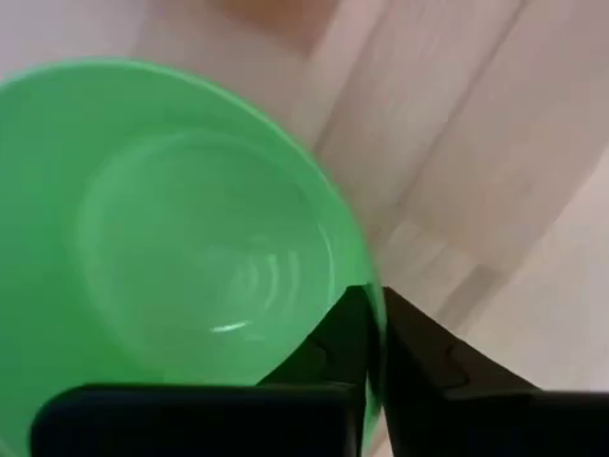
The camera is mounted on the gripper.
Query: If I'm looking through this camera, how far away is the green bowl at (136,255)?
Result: Depth: 145 mm.
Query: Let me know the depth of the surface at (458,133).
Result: About 125 mm.
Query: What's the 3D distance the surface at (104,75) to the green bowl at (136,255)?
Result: Close to 61 mm.
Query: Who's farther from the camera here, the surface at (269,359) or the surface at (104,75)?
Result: The surface at (269,359) is the farther one.
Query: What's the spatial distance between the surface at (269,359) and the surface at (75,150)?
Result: It comes to 93 mm.
